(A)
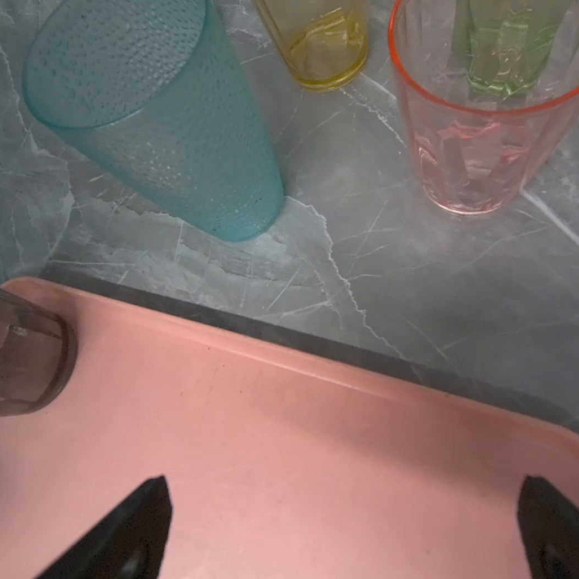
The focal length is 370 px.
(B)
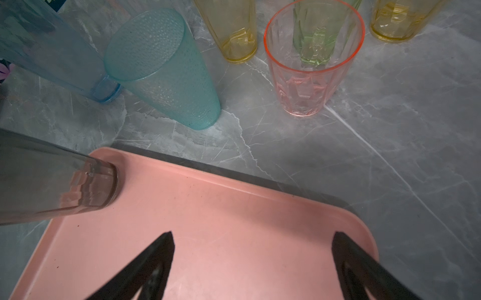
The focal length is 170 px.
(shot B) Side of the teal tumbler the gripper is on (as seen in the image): right
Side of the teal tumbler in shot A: left.
